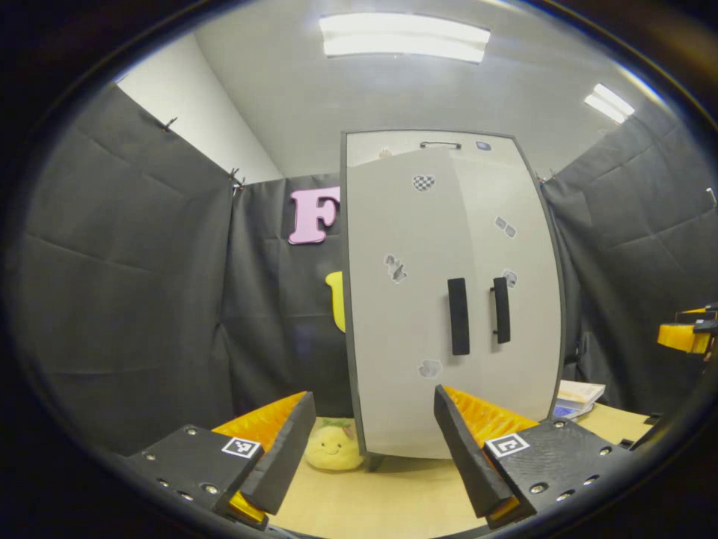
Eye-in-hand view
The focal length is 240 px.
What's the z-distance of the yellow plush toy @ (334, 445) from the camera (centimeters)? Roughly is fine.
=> 54 centimeters
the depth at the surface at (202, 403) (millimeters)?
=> 663 millimeters
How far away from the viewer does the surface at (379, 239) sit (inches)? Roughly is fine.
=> 20 inches
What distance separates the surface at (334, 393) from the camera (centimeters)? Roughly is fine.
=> 98 centimeters
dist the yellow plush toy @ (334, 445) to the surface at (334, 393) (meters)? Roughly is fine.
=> 0.44 meters
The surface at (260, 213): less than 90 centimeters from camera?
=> No
